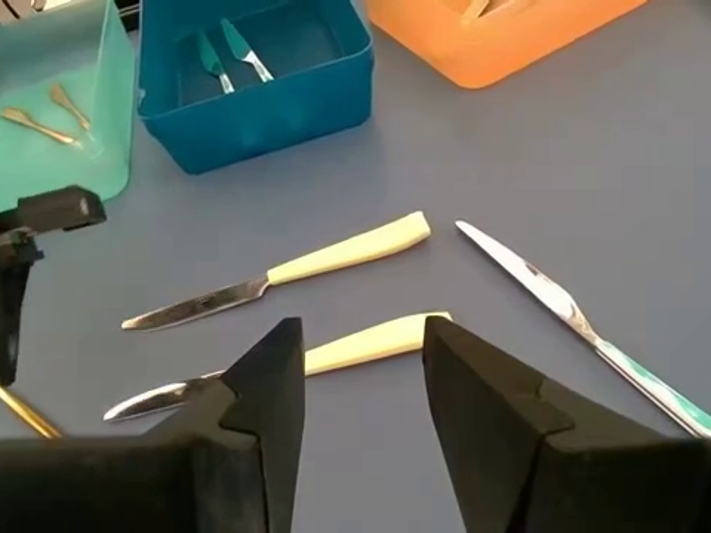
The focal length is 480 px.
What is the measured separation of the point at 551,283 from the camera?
0.291 meters

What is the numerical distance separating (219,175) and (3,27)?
33.7cm

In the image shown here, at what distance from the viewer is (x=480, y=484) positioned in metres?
0.078

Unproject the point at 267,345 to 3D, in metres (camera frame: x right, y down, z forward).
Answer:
(-0.016, 0.015, 0.088)

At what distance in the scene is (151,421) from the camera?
0.278m

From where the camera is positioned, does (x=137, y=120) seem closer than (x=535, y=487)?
No

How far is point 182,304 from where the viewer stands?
322mm

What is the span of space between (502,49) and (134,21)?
0.431m

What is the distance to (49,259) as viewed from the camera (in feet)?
1.202

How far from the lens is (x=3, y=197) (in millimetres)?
360

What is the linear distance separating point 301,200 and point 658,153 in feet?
0.807

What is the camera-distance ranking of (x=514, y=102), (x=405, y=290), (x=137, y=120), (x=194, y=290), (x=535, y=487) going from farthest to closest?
(x=137, y=120) → (x=514, y=102) → (x=194, y=290) → (x=405, y=290) → (x=535, y=487)

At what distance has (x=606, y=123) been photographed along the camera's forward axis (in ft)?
1.188

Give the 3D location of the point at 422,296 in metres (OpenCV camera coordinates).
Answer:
(0.041, 0.019, 0.301)

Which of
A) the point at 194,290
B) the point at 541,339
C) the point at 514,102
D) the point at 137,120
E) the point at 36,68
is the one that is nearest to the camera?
the point at 541,339

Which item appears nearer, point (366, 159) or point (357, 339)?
point (357, 339)

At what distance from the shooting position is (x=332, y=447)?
256 mm

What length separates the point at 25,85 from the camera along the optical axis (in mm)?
523

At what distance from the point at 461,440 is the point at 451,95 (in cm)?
36.9

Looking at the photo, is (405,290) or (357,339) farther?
(405,290)

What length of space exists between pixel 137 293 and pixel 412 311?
0.639 ft

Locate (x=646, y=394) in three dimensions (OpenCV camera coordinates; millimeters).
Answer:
(144, 64, 251)

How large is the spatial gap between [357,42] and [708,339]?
1.030 feet
